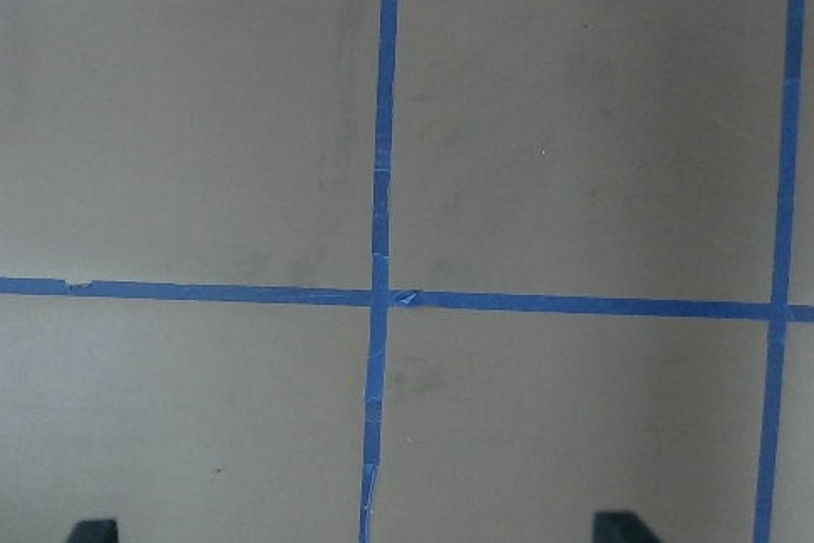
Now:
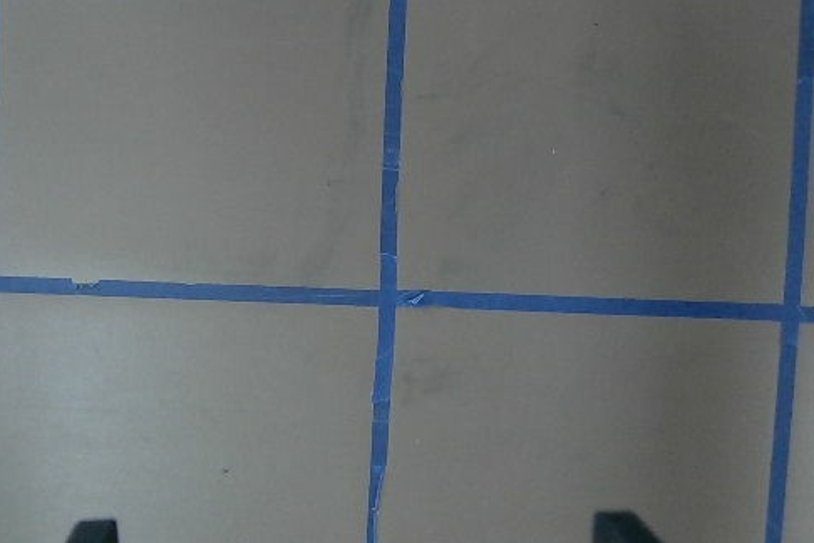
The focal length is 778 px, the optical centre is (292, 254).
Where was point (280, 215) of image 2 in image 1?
[273, 216]
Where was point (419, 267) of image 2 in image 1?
[411, 267]
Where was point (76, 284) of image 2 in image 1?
[69, 285]
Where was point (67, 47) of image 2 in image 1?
[60, 49]
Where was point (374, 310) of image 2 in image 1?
[366, 310]
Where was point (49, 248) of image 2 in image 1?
[42, 249]
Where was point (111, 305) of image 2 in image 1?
[104, 306]
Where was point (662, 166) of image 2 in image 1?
[651, 167]
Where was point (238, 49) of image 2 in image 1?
[231, 51]
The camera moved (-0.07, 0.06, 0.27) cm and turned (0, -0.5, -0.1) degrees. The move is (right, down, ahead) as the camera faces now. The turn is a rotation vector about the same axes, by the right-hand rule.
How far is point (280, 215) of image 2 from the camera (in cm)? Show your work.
In image 1: (273, 216)
Lens distortion: small
Without the rotation = (273, 216) rotated by (0, 0.5, 0.1) degrees = (280, 216)
Shift in y = 216 - 215 = 1 px, too small to triangulate
Depth ≈ 46.4 cm
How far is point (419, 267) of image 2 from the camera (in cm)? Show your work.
In image 1: (411, 267)
Lens distortion: small
Without the rotation = (411, 267) rotated by (0, 0.5, 0.1) degrees = (418, 267)
Shift in x = 418 - 419 = -1 px, too small to triangulate
Depth ≈ 46.3 cm
